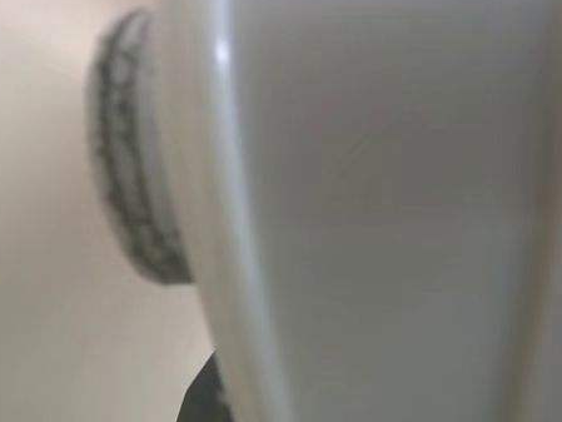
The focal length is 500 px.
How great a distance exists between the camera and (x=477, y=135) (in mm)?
47

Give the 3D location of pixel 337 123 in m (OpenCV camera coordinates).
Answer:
(0.005, -0.008, 0.048)

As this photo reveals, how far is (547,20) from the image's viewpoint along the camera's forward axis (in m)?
0.045

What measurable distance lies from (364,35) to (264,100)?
11mm

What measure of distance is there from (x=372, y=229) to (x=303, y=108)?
1.4 cm

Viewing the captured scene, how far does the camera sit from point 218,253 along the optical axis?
0.053 metres

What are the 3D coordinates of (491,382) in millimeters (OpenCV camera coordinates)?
(23, 19, 52)

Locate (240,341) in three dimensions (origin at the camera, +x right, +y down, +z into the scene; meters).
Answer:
(-0.004, 0.014, 0.054)

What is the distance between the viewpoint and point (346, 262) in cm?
5.1

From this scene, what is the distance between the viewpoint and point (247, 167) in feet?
0.165

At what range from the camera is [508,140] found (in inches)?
1.84

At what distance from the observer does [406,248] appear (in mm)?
49

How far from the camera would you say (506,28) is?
1.81 inches

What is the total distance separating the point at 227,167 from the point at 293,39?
14 millimetres

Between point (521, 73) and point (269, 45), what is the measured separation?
0.024 metres

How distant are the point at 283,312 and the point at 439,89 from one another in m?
0.028

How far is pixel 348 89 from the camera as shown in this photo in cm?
4.8
